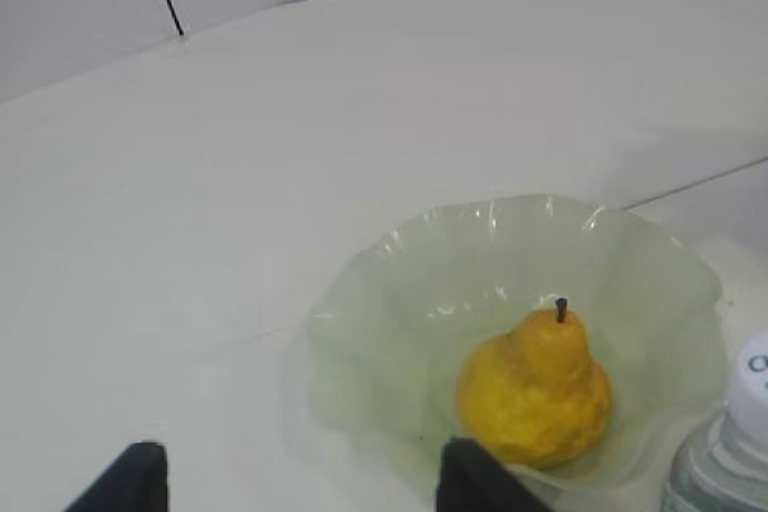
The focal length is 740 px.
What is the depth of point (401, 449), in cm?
41.2
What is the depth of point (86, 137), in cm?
84.3
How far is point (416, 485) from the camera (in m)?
0.402
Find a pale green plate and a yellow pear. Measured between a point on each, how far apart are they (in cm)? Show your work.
Pale green plate: at (452, 277), depth ≈ 48.1 cm
Yellow pear: at (532, 390), depth ≈ 35.2 cm
Offset across the image ≈ 5.8 cm
Depth offset = 48.1 − 35.2 = 12.9 cm
Total distance = √(offset across the image² + depth offset²) = √(5.8² + 12.9²) = 14.1 cm
